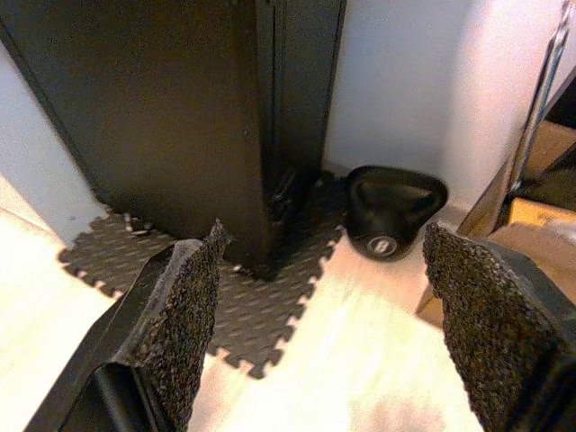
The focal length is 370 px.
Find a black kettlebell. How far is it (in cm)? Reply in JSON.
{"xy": [392, 202], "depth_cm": 81.2}
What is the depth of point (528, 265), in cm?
7.5
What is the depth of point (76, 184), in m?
0.84
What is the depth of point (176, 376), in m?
0.07
